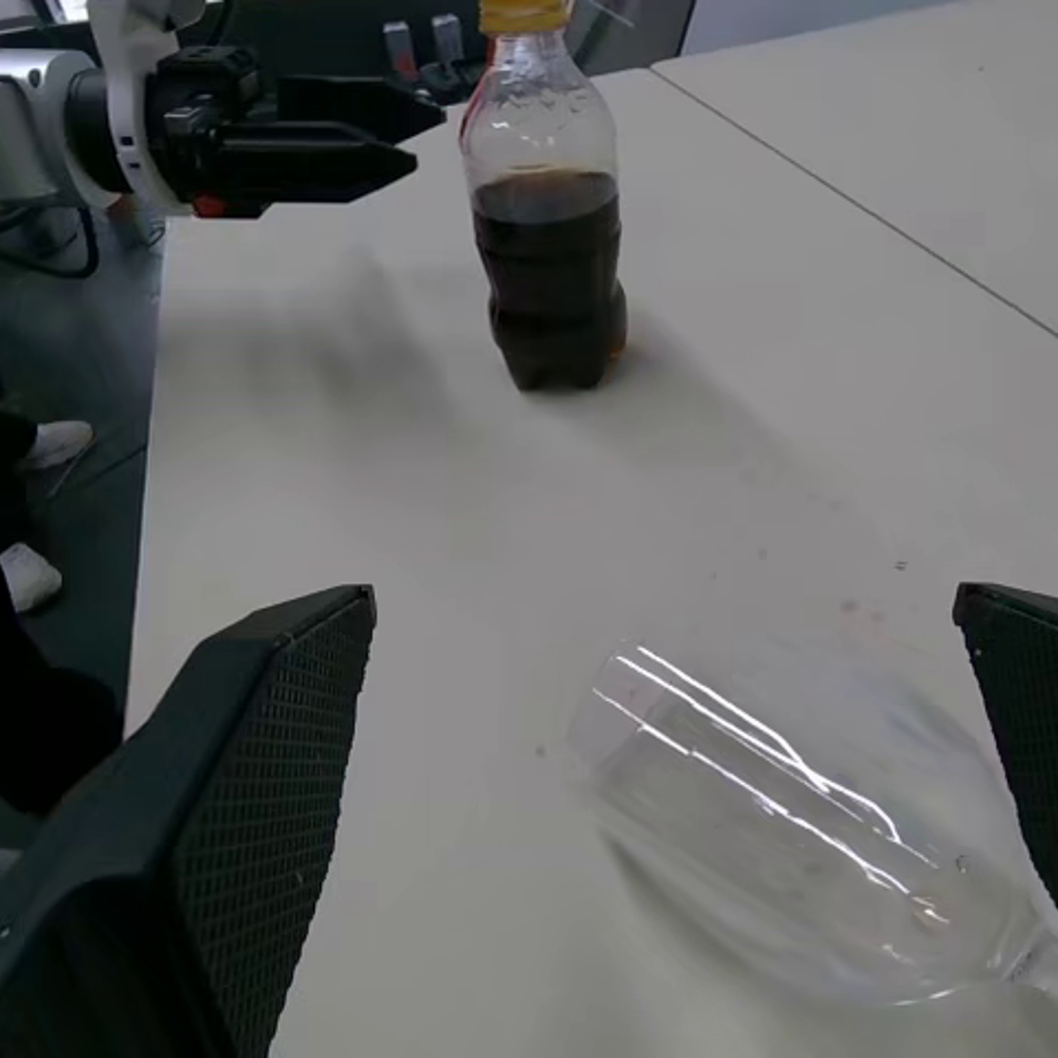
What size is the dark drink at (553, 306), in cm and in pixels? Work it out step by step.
Real size ≈ 8.3 cm
Edges: (543, 173), (559, 384)
Apparent size = √((559 - 543)² + (384 - 173)²) = 212 px
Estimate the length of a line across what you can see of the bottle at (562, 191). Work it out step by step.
Real size ≈ 5.4 cm
Edges: (473, 197), (616, 189)
Apparent size = √((616 - 473)² + (197 - 189)²) = 143 px
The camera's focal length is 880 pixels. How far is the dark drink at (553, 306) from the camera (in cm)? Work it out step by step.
Distance = focal length × real size / apparent size = 880 × 8.3 / 212 = 34.5 cm
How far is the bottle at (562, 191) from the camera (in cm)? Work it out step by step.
Distance = focal length × real size / apparent size = 880 × 5.4 / 143 = 33.2 cm
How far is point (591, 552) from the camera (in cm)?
29.1
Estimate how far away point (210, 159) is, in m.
0.33
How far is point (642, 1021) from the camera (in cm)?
18.6
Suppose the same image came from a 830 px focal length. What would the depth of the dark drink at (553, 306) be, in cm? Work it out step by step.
Distance = focal length × real size / apparent size = 830 × 8.3 / 212 = 32.5 cm
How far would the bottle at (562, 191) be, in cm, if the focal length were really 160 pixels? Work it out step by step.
Distance = focal length × real size / apparent size = 160 × 5.4 / 143 = 6.0 cm
